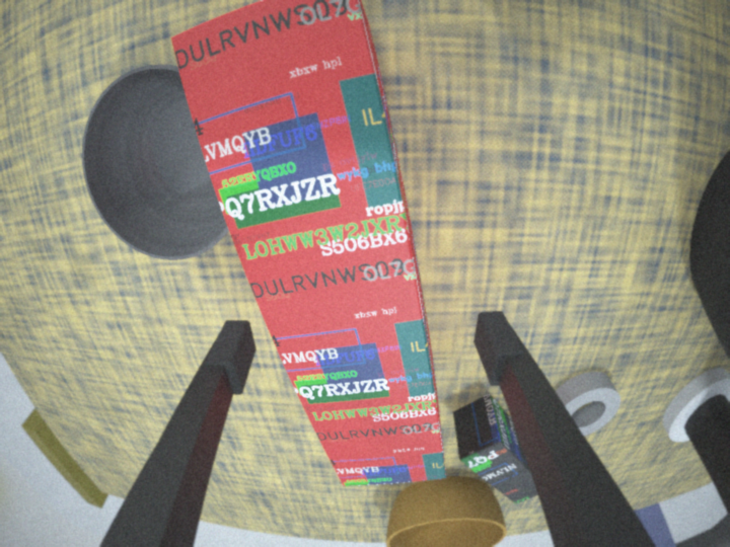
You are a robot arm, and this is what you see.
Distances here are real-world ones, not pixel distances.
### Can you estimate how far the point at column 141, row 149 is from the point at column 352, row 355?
About 17 cm

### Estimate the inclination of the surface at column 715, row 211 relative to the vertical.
About 18 deg

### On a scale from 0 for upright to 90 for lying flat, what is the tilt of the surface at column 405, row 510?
About 7 deg

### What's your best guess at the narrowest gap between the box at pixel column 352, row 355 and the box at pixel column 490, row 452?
About 5 cm

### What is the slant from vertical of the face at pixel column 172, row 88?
About 36 deg

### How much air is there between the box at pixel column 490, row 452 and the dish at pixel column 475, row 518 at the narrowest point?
About 3 cm

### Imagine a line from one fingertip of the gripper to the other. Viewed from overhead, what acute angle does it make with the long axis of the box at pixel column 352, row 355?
About 79 deg

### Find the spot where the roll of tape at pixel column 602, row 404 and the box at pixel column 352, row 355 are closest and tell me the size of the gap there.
About 11 cm

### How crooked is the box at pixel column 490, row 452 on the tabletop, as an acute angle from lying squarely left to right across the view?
About 50 deg

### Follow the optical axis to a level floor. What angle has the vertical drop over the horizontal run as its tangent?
About 62 deg

